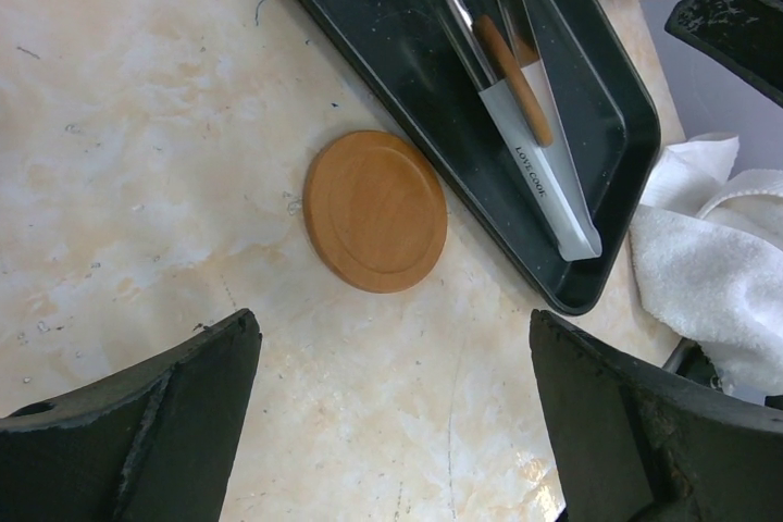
1. Robot self-check: advance 10 centimetres in gripper direction; still short of the black tray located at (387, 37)?
Yes
2. Which side of the fingers is the wooden coaster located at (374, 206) on, and how far over in centimetres?
1.1 to the left
3. Would lining up on the white towel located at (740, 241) mean heading right?
Yes
4. Side offset from my fingertips to the black tray in centimetres?
0.4 to the left
